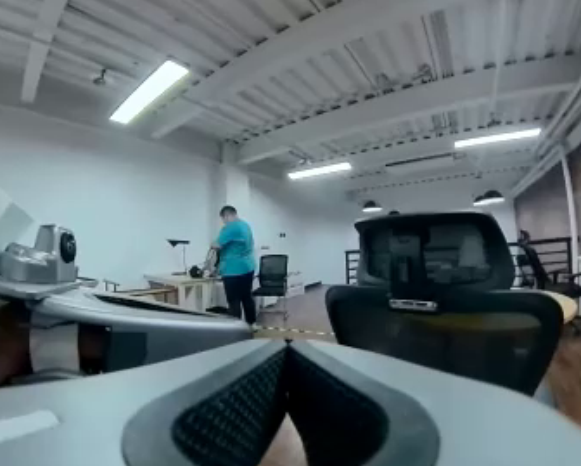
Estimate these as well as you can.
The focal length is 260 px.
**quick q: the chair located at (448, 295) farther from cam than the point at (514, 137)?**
no

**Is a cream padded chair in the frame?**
no

